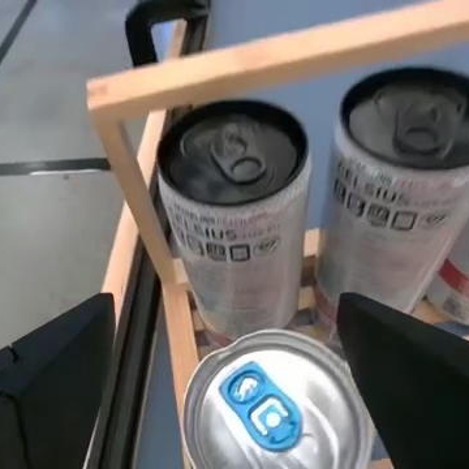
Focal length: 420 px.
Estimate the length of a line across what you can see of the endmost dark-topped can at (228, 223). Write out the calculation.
Actual size ≈ 5.3 cm
Edges: (170, 223), (305, 223)
Size in pixels = 305 - 170 = 135 px
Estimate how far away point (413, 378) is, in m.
0.076
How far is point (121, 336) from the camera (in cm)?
25.8
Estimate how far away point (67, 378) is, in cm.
7.5
